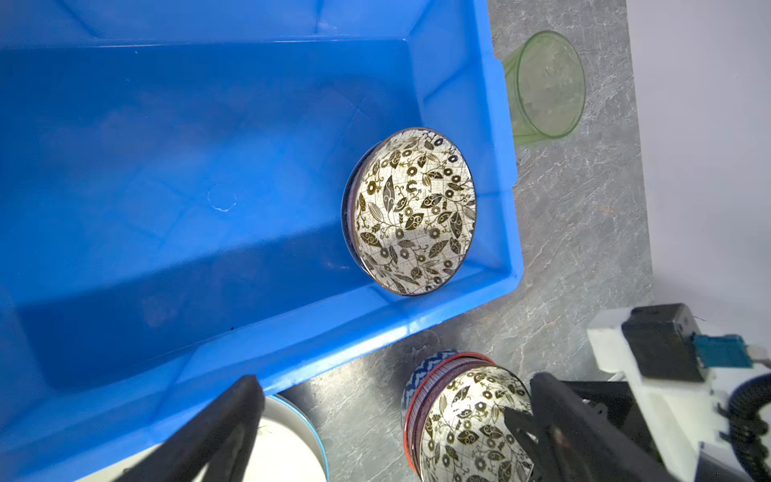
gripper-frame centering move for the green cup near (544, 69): Right: 13.2cm and up: 10.3cm
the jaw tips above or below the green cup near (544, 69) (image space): Below
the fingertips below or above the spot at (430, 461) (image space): Above
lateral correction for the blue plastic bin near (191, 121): Left: 15.4cm
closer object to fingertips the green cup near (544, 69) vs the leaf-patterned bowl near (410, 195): The leaf-patterned bowl
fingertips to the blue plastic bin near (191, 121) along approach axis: 16.8cm
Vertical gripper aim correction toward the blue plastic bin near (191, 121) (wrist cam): Up
